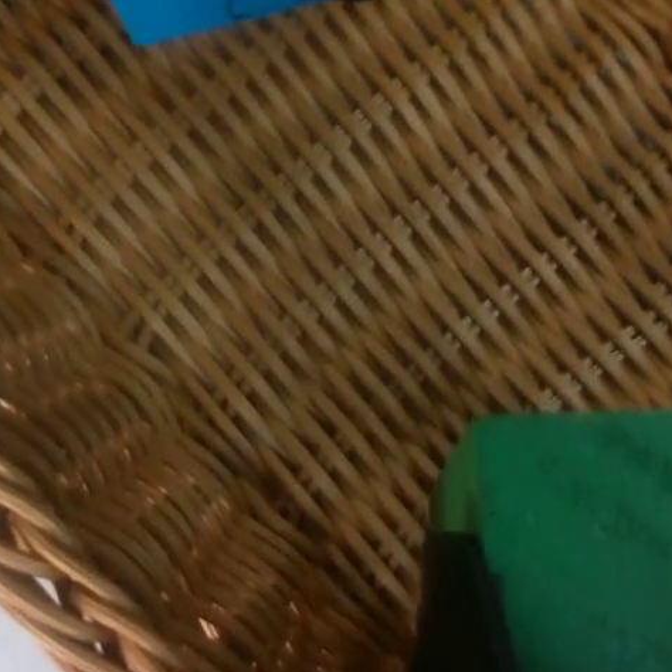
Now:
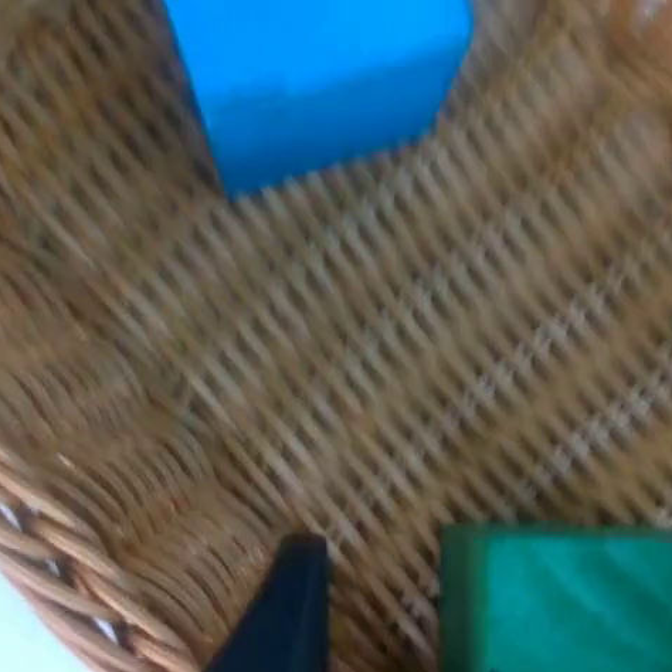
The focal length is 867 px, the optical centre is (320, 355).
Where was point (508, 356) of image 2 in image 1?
[493, 296]
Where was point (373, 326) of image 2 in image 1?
[348, 265]
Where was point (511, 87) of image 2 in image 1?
[496, 6]
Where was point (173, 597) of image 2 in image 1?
[124, 551]
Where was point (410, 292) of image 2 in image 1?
[388, 230]
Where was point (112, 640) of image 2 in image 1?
[55, 600]
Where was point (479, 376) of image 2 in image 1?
[463, 317]
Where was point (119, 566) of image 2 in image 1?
[62, 519]
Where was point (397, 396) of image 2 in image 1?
[373, 340]
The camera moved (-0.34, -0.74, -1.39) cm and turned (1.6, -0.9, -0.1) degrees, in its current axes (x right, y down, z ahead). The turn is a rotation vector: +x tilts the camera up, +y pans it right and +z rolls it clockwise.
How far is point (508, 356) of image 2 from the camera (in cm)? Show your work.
Match in image 1: (493, 296)
Lens distortion: small
With the camera's turn undone = (493, 296) rotated by (-1.6, 0.9, 0.1) degrees = (507, 320)
Disparity in y = 320 - 356 = -36 px
Pixels from centre = 320 - 355 = -35 px
Depth = (focal length * move down - pixels from centre * move ahead) / disparity = (867 * (-0.74) - (-35) * (-1.39)) / (-36) = (-641.58 - 48.65) / (-36) = -690.23 / (-36) = 19.2 cm
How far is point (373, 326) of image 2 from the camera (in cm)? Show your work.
Match in image 1: (348, 265)
Lens distortion: small
With the camera's turn undone = (348, 265) rotated by (-1.6, 0.9, 0.1) degrees = (362, 289)
Disparity in y = 289 - 326 = -37 px
Pixels from centre = 289 - 355 = -66 px
Depth = (focal length * move down - pixels from centre * move ahead) / disparity = (867 * (-0.74) - (-66) * (-1.39)) / (-37) = (-641.58 - 91.74) / (-37) = -733.32 / (-37) = 19.8 cm
